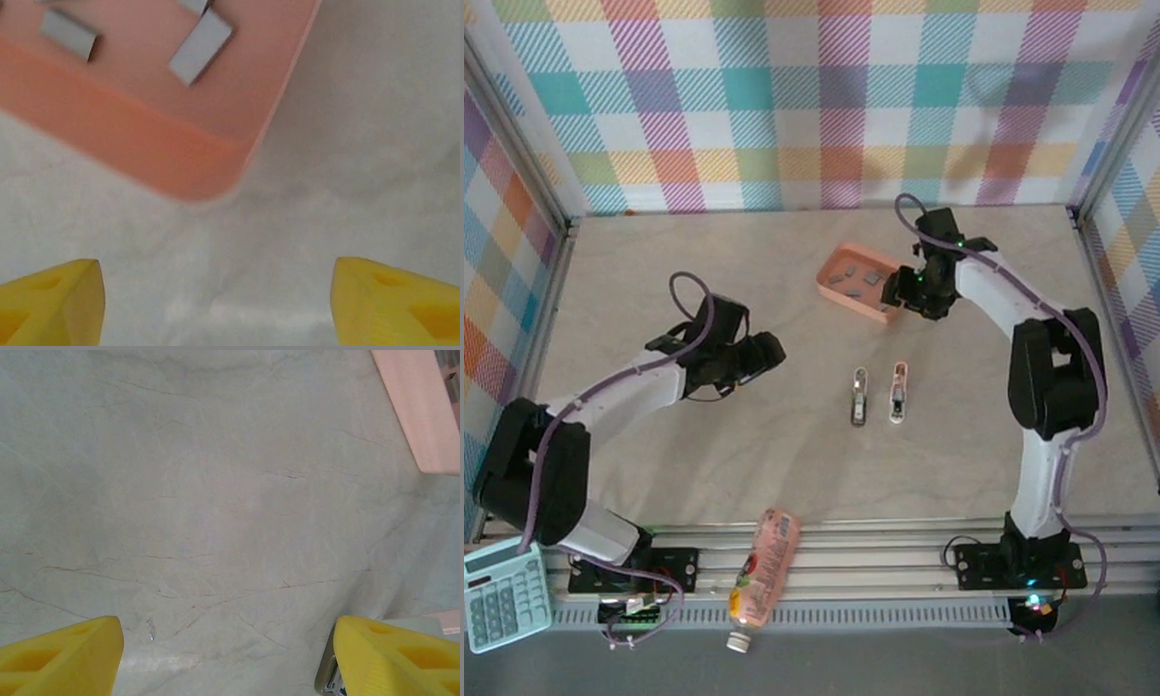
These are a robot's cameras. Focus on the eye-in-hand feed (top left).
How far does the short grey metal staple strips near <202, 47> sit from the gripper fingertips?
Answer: 8.9 cm from the fingertips.
